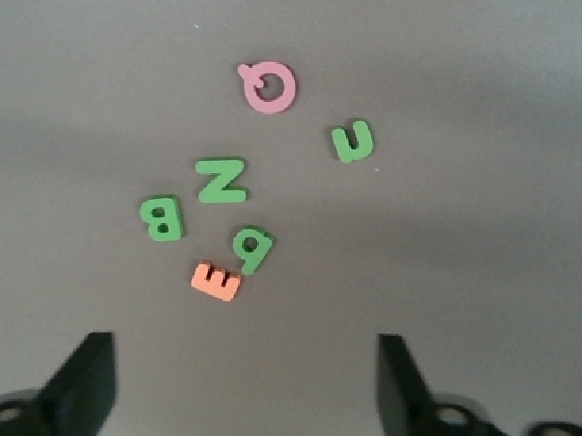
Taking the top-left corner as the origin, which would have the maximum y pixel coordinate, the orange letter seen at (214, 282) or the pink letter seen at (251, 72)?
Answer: The orange letter
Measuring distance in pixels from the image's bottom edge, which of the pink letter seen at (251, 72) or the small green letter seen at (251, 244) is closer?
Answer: The small green letter
